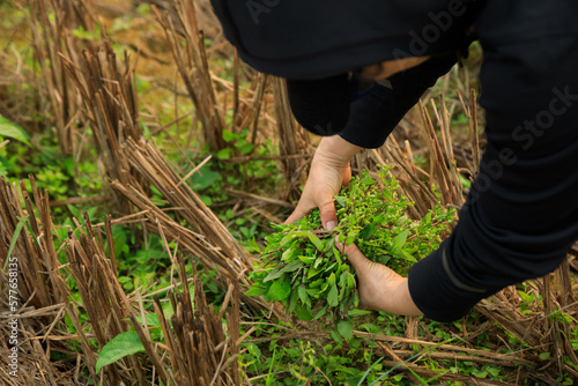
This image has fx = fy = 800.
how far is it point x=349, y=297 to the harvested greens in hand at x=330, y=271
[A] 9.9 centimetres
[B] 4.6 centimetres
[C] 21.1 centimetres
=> B
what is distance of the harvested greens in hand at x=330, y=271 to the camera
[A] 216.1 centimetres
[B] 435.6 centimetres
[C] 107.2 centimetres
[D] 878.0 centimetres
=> C
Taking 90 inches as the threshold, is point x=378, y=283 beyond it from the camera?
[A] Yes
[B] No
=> B
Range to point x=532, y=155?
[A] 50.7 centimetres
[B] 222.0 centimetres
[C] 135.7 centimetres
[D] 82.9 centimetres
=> D
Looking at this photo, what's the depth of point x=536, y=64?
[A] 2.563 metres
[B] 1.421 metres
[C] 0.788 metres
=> C
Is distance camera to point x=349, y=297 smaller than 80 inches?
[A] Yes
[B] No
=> A
